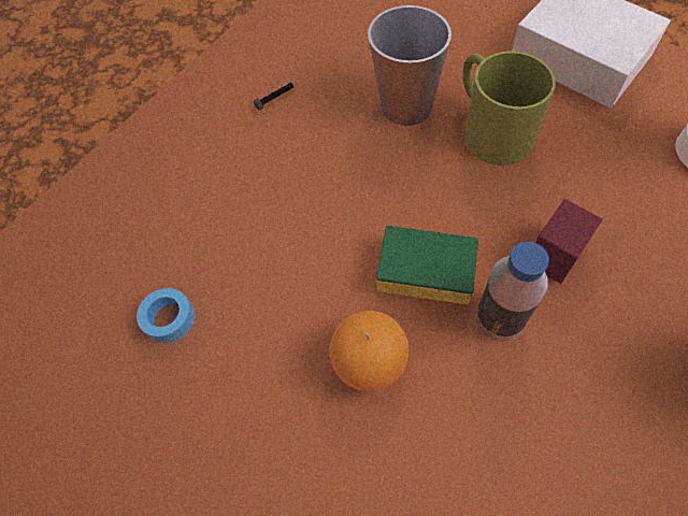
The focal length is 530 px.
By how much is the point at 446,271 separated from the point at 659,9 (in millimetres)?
1660

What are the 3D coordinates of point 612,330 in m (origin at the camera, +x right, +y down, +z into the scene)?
(0.267, 0.072, 0.513)

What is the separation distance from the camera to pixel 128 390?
526 mm

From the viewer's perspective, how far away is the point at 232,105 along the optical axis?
0.692 m

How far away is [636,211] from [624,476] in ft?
0.937

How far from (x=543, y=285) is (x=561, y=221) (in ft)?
0.348

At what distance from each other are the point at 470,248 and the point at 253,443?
278mm

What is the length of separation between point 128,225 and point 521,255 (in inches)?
17.01

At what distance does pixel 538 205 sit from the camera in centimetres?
58.8

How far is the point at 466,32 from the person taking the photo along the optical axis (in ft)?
2.387

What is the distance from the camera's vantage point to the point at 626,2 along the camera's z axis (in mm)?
656

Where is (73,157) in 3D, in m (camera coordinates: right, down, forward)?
(-0.735, -0.275, 1.518)

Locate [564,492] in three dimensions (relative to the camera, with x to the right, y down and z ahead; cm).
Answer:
(19.1, 20.3, 45.0)

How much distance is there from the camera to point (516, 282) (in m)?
0.426

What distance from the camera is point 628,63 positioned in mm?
606

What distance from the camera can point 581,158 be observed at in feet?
2.015

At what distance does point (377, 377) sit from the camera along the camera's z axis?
1.508ft
